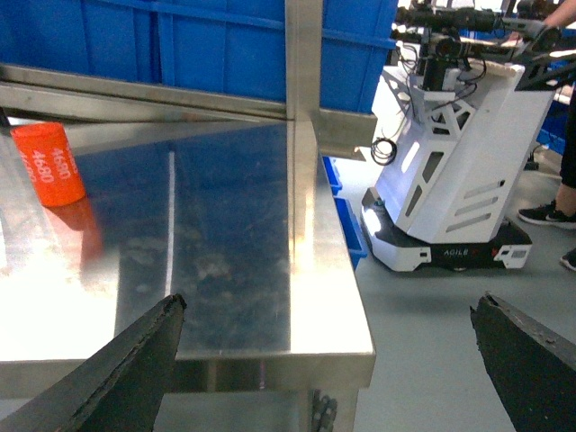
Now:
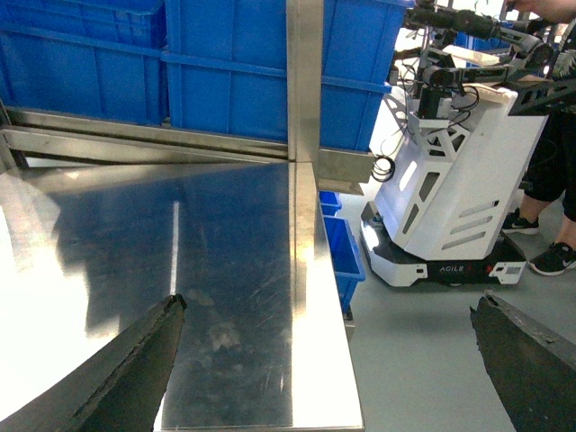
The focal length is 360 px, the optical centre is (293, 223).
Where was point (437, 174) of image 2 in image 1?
[441, 153]
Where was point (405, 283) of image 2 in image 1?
[408, 267]
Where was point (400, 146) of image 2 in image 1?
[401, 128]
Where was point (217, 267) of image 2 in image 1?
[207, 206]
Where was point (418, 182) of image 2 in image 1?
[422, 162]
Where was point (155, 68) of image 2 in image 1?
[146, 22]
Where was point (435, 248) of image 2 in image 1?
[439, 231]
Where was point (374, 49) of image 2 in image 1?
[377, 2]
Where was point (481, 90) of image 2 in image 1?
[487, 62]
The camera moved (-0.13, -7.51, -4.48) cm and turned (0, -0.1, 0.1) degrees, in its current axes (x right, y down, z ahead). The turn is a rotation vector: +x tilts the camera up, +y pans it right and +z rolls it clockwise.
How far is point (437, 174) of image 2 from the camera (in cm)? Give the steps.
Same point in image 1: (441, 153)
Lens distortion: small
Corrected for the turn = (441, 153) rotated by (0, 0.1, -0.1) degrees = (442, 153)
Disparity in y = 153 - 174 = -21 px
Pixels from centre = 153 - 223 = -70 px
Depth = (focal length · move down - pixels from centre · move ahead) / disparity = (360 · (-7.51) - (-70) · (-4.48)) / (-21) = (-2703.6 - 313.6) / (-21) = -3017.2 / (-21) = 143.7 cm
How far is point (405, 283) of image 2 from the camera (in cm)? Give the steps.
Same point in image 1: (408, 267)
Lens distortion: small
Corrected for the turn = (408, 267) rotated by (0, 0.1, -0.1) degrees = (409, 267)
Disparity in y = 267 - 283 = -16 px
Pixels from centre = 267 - 223 = 44 px
Depth = (focal length · move down - pixels from centre · move ahead) / disparity = (360 · (-7.51) - 44 · (-4.48)) / (-16) = (-2703.6 - (-197.12)) / (-16) = -2506.48 / (-16) = 156.7 cm
